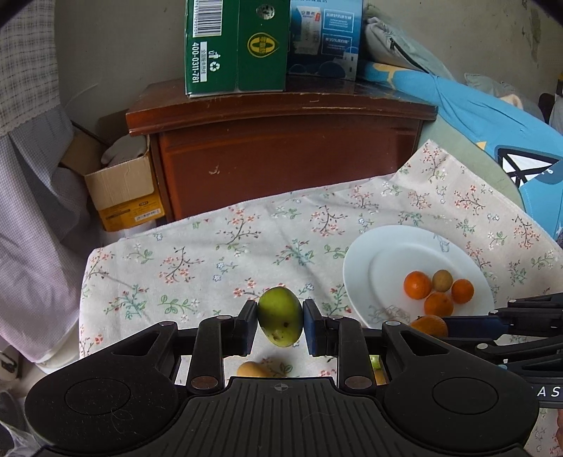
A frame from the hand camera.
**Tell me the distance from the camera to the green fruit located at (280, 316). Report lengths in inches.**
I'd estimate 5.7 inches.

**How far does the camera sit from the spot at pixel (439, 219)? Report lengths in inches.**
15.0 inches from the camera.

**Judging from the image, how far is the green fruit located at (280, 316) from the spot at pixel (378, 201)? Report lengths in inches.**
My estimate is 13.3 inches.

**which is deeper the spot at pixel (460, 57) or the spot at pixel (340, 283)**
It's the spot at pixel (460, 57).

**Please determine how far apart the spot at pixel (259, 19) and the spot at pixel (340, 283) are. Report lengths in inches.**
About 12.3 inches, straight-line.

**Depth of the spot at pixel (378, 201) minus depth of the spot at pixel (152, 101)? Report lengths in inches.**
Around 6.0 inches deeper.

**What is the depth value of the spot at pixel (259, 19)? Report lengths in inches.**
Around 8.1 inches.

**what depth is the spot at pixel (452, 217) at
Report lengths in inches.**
15.4 inches, roughly.

